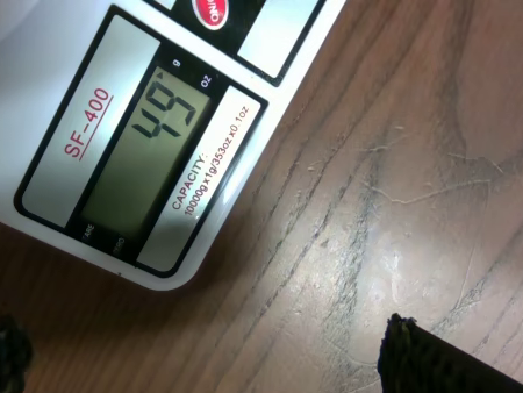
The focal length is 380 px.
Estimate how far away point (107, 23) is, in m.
0.113
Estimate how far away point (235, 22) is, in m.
0.120
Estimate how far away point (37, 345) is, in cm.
14.6
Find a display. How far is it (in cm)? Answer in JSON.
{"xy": [171, 105], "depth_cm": 12.0}
